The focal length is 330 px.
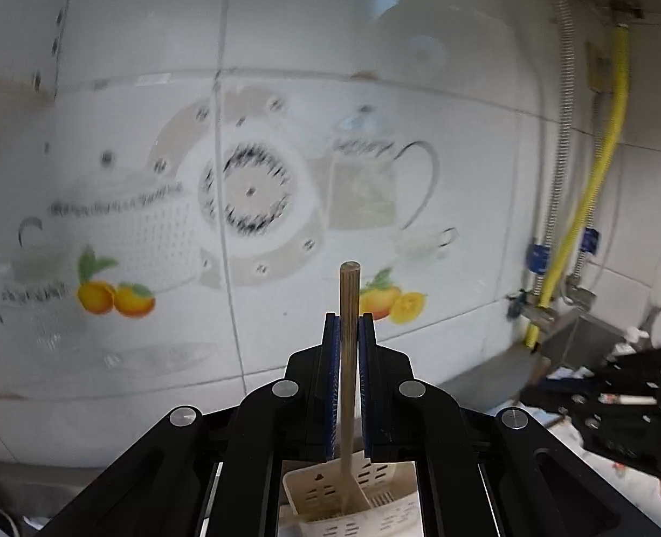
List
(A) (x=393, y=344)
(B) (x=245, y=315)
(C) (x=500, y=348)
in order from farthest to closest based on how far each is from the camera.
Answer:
(C) (x=500, y=348), (A) (x=393, y=344), (B) (x=245, y=315)

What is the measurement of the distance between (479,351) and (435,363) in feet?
0.295

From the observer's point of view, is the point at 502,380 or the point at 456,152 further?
the point at 502,380

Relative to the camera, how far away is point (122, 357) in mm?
234

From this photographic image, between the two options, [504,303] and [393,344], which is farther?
[504,303]

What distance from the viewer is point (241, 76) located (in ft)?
0.651

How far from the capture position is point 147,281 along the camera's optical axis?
0.224 metres

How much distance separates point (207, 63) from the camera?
0.607 ft

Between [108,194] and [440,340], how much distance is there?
377 millimetres

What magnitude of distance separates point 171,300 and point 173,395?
0.099 meters

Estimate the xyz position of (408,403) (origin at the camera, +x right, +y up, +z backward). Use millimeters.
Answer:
(19, -34, -76)

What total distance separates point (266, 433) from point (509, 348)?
52.5cm

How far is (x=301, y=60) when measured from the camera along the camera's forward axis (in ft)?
0.689

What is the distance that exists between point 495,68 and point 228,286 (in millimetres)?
347

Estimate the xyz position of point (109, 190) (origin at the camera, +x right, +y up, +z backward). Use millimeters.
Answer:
(-154, 50, -189)

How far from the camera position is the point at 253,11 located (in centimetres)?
18.1

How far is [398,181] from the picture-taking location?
28.2 cm

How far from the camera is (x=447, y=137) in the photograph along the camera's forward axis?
0.286 m

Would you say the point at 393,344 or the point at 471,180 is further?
the point at 393,344

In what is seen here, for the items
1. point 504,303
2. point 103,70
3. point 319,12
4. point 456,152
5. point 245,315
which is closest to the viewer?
point 103,70

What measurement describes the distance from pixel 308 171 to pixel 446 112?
5.88 inches

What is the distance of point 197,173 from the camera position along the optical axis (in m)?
0.213

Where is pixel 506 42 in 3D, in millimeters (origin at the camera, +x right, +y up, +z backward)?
(199, 254, -275)
